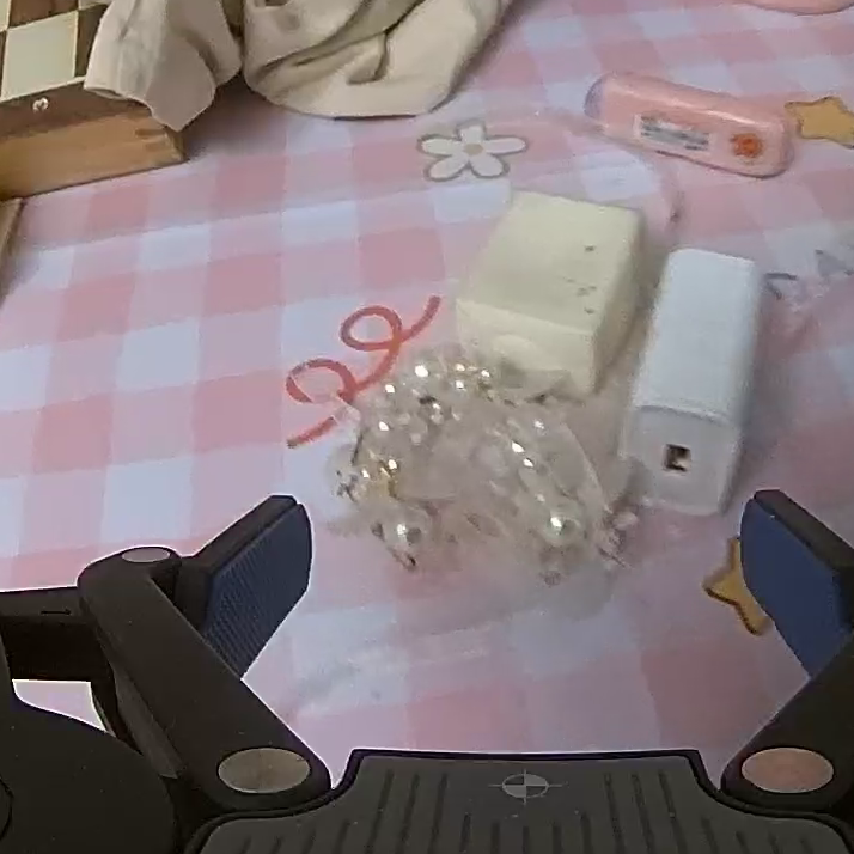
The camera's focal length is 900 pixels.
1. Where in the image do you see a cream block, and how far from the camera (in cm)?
column 555, row 270, 24.5 cm
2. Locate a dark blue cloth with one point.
I can't answer that: there isn't a dark blue cloth in the photo.
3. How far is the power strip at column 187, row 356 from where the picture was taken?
I can't find the power strip in this picture.
